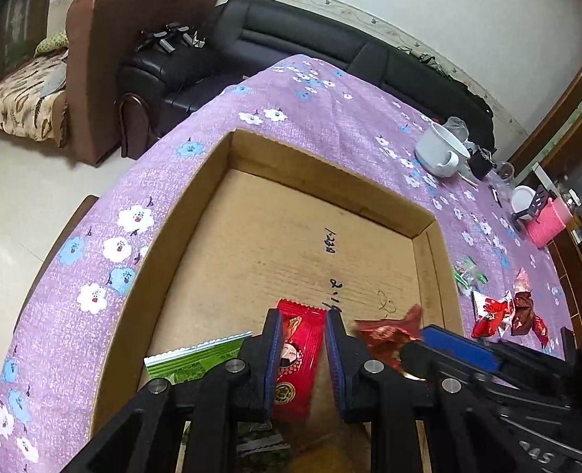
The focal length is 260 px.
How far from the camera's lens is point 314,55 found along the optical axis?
3.642 feet

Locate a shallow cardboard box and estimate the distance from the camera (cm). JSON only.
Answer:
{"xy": [222, 158], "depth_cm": 18.9}

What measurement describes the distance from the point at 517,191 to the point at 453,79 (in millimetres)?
1203

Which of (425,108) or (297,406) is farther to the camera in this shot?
(425,108)

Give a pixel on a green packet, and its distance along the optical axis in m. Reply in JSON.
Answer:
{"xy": [197, 359], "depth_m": 0.099}

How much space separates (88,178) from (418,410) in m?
1.444

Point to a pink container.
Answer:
[546,223]

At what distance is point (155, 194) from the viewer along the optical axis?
16.5 cm

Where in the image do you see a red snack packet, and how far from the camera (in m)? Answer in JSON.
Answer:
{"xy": [300, 338], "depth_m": 0.127}

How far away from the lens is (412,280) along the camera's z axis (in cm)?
21.1

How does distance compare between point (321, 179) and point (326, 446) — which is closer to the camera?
point (326, 446)

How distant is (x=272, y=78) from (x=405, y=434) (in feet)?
1.426

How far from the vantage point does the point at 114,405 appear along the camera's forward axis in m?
0.077

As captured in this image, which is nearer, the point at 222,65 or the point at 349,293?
the point at 349,293

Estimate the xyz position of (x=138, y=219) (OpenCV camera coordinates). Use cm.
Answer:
(-10.2, -1.3, 15.0)

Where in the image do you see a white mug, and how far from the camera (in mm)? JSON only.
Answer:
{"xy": [442, 150], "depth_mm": 322}

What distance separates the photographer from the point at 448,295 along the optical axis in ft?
0.578

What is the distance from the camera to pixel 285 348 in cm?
12.2

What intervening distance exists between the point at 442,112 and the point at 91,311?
5.406ft

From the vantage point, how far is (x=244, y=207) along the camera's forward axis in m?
0.192

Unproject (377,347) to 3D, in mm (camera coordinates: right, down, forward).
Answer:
(55, 71, 146)

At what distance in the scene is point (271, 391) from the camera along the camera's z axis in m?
0.073
